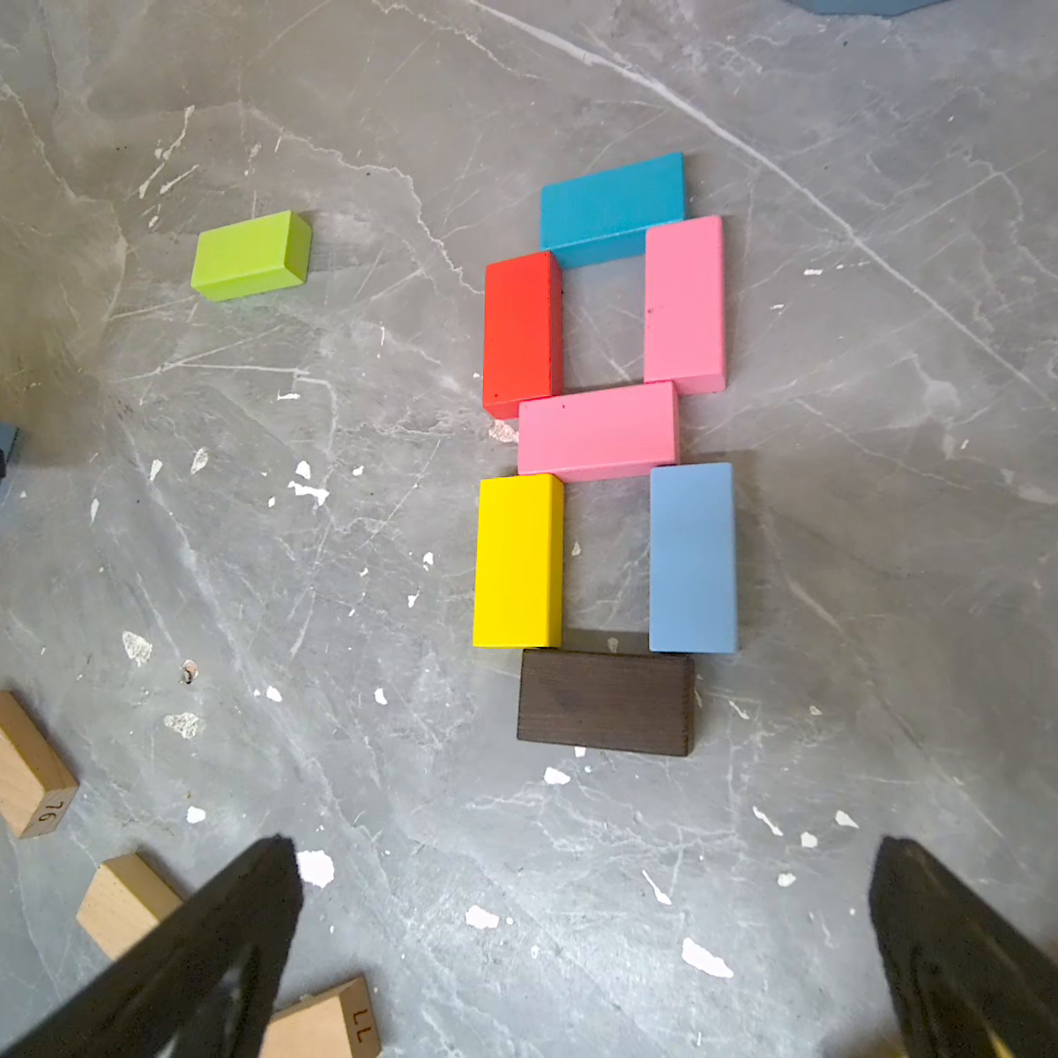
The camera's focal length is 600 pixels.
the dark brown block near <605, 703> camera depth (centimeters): 20.0
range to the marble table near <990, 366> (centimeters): 19.8
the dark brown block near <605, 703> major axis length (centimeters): 5.8
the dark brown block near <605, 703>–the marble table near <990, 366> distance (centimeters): 16.5
